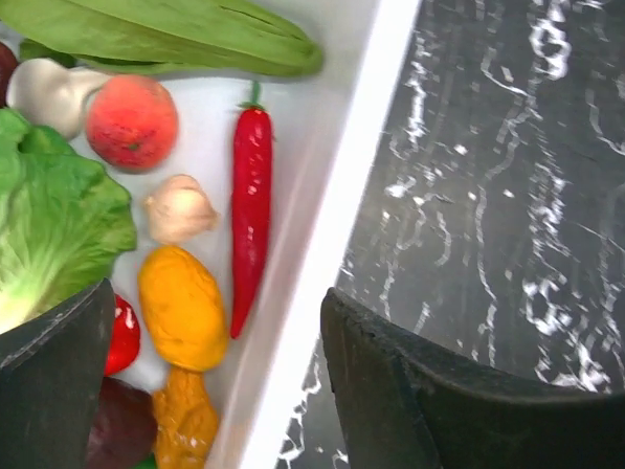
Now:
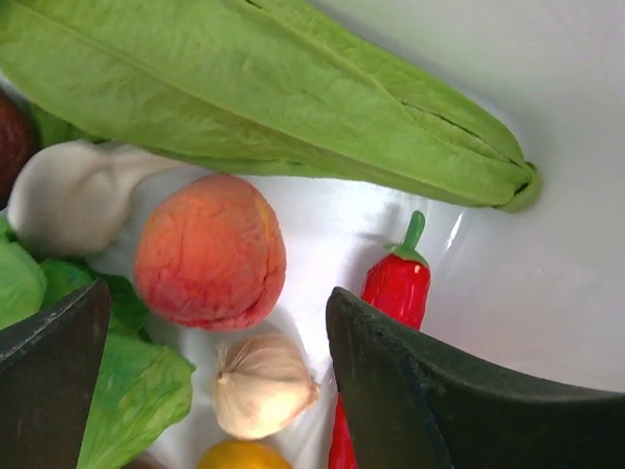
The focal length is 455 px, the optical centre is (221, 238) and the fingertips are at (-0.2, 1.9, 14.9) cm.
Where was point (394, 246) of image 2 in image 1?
[245, 104]
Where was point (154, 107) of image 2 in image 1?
[87, 28]
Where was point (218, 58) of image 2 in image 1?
out of view
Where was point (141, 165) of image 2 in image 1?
[88, 81]
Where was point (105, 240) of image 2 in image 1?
[69, 134]
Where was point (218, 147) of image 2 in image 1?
[128, 52]
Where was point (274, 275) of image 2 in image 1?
[177, 133]
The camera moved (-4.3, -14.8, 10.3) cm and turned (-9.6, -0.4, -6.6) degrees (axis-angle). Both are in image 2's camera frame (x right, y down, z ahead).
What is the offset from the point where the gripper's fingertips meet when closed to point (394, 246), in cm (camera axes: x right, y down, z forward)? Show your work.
In image 1: (245, 104)
Lens distortion: small
Corrected for the turn = (245, 104) rotated by (9.6, 0.4, 6.6) degrees = (271, 20)
Shift in y = 20 − 246 = -226 px
Pixels from centre = 20 − 238 = -218 px
Depth = (focal length × move down − pixels from centre × move ahead) ÷ shift = (455 × (-14.8) − (-218) × 10.3) ÷ (-226) = (-6734 − (-2245.4)) ÷ (-226) = -4488.6 ÷ (-226) = 19.9 cm
Right of the camera = (x − centre x) × depth ÷ focal length = (394 − 221) × 19.9 ÷ 455 = 7.6 cm
Down from the camera = (y − centre y) × depth ÷ focal length = (246 − 238) × 19.9 ÷ 455 = 0.3 cm
Offset = (right, down, depth) − fingertips = (7.6, 0.3, 19.9) − (-0.2, 1.9, 14.9) = (7.8, -1.6, 5.0) cm
Between the fingers? no
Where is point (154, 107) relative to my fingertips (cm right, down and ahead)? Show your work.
In image 1: (87, 28)
Lens distortion: small
Corrected for the turn = (87, 28) rotated by (9.6, 0.4, 6.6) degrees = (109, -89)
Shift in y = -89 − 107 = -196 px
Pixels from centre = -89 − 238 = -327 px
Depth = (focal length × move down − pixels from centre × move ahead) ÷ shift = (455 × (-14.8) − (-327) × 10.3) ÷ (-196) = (-6734 − (-3368.1)) ÷ (-196) = -3365.9 ÷ (-196) = 17.2 cm
Right of the camera = (x − centre x) × depth ÷ focal length = (154 − 221) × 17.2 ÷ 455 = -2.5 cm
Down from the camera = (y − centre y) × depth ÷ focal length = (107 − 238) × 17.2 ÷ 455 = -5.0 cm
Offset = (right, down, depth) − fingertips = (-2.5, -5.0, 17.2) − (-0.2, 1.9, 14.9) = (-2.3, -6.9, 2.3) cm
Between the fingers? no
